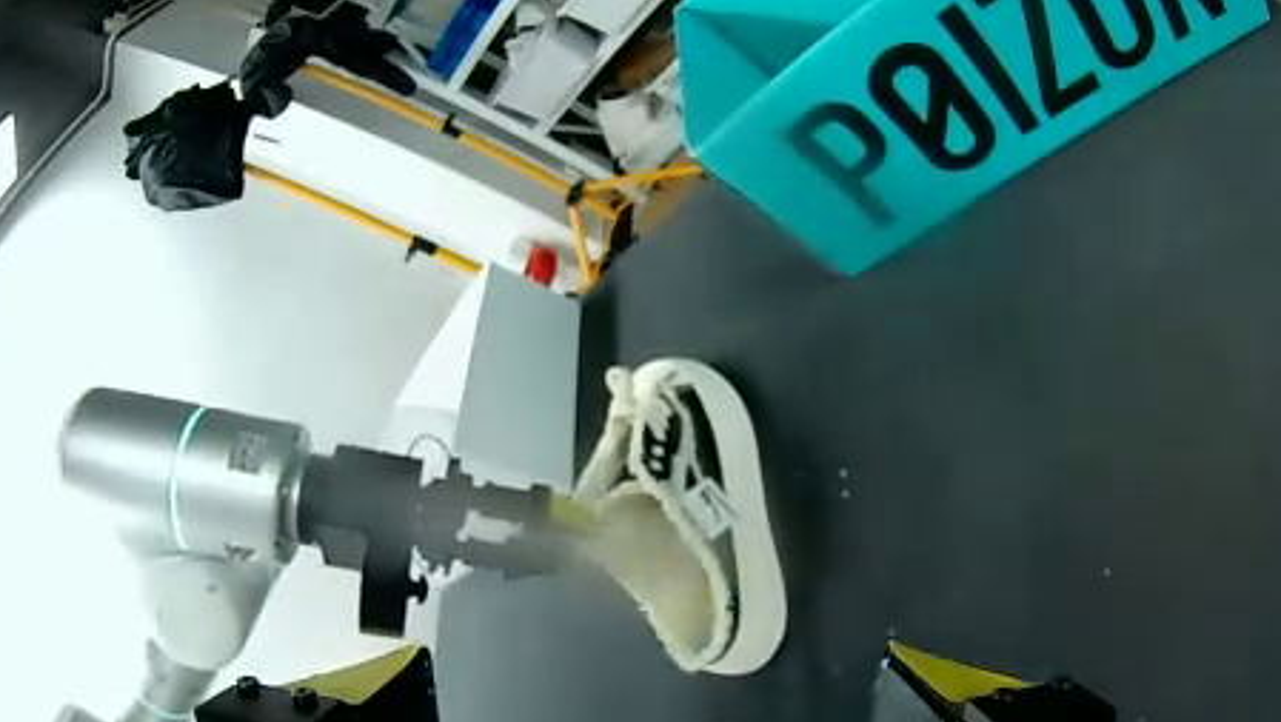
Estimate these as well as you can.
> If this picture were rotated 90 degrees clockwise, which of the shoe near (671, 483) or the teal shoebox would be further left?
The shoe.
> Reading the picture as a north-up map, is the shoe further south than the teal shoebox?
Yes.
